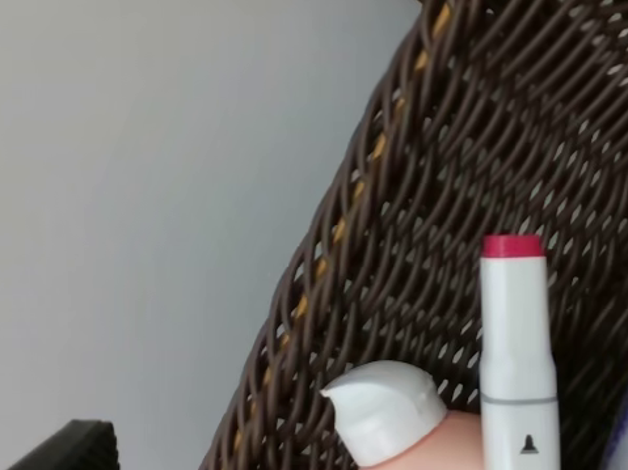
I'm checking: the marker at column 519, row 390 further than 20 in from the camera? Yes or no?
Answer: no
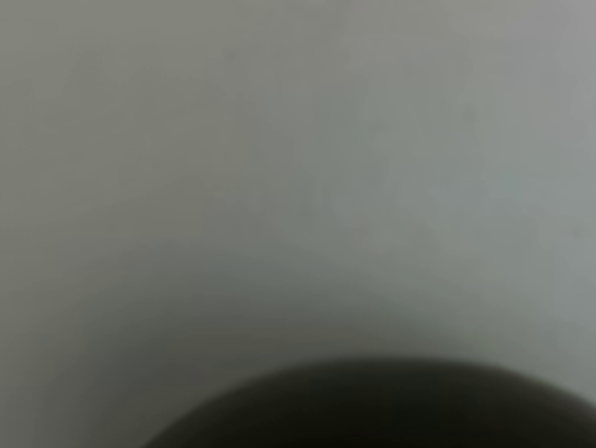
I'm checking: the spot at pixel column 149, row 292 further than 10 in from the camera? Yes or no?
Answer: no
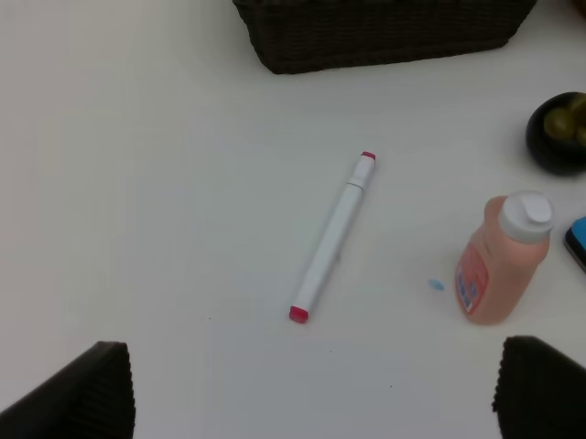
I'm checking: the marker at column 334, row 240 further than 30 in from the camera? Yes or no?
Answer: no
